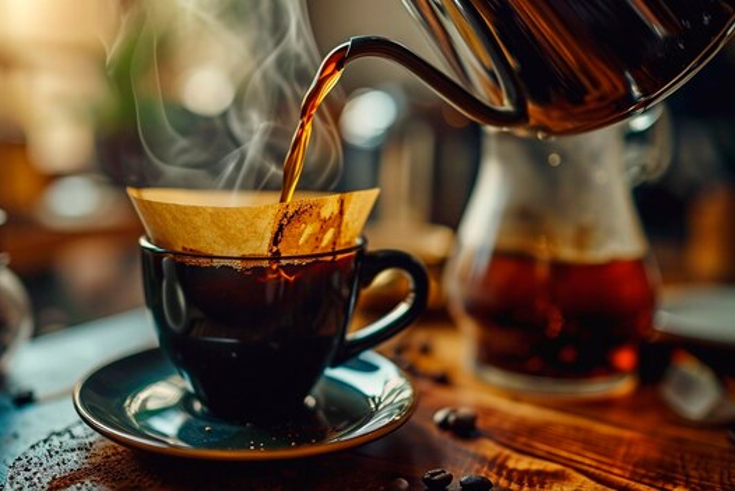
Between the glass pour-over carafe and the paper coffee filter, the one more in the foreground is the paper coffee filter.
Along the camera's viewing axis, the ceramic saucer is 18.0 inches out.
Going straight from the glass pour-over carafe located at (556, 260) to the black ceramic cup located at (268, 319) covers 7.6 inches.
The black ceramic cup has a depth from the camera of 17.8 inches.
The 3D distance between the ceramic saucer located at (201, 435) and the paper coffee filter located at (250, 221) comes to 3.7 inches.
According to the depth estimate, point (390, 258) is 19.6 inches from the camera.
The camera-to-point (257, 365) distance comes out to 18.1 inches.
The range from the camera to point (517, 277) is 23.0 inches.
